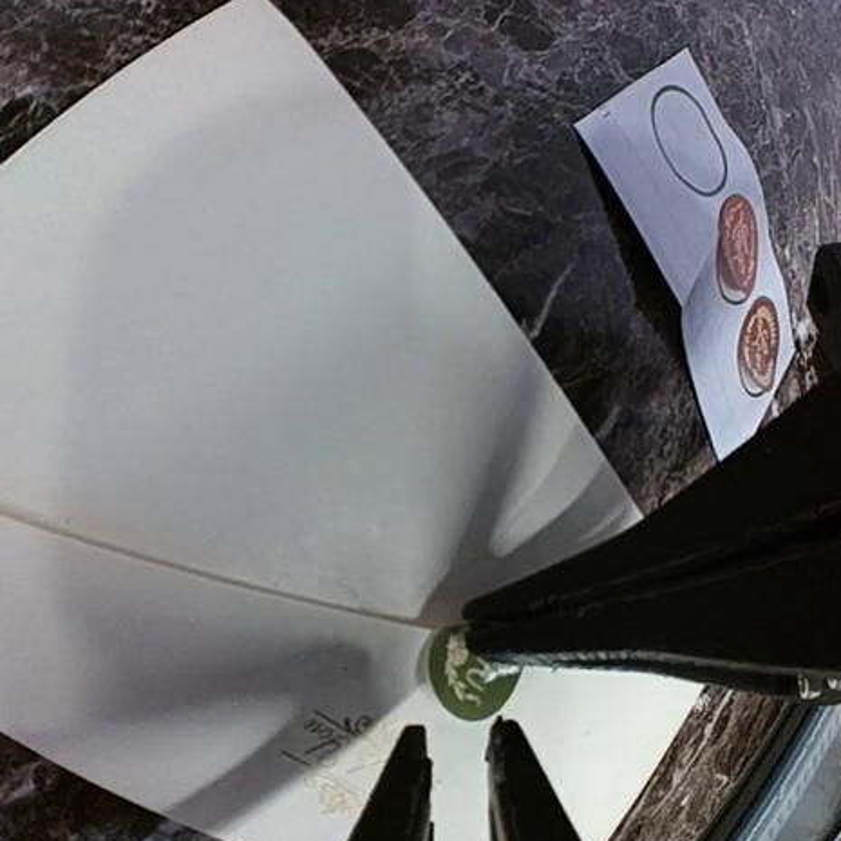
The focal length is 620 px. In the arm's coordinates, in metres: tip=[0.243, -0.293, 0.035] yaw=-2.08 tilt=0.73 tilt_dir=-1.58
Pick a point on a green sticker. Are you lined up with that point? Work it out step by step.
Green sticker: at (472, 688)
Spot straight below the gripper: (401, 704)
Gap right in the picture ≈ 0.018 m
Gap up in the picture ≈ -0.004 m
Picture right, in the arm's axes = (cos(yaw), sin(yaw)) = (cos(-2.08), sin(-2.08)) = (-0.487, -0.873)
Picture up, in the arm's axes = (-sin(yaw), cos(yaw)) = (0.873, -0.487)
Move = gap right * picture right + gap up * picture up = 0.018 * (-0.487, -0.873) + (-0.004) * (0.873, -0.487) = (-0.012, -0.014) m
Goal = tip + move = (0.243, -0.293) + (-0.012, -0.014) = (0.231, -0.307) m
Distance to move = sqrt((-0.012)^2 + (-0.014)^2) = 0.018 m
Lined up (within 0.02 m)? 0.018 < 0.02, so yes
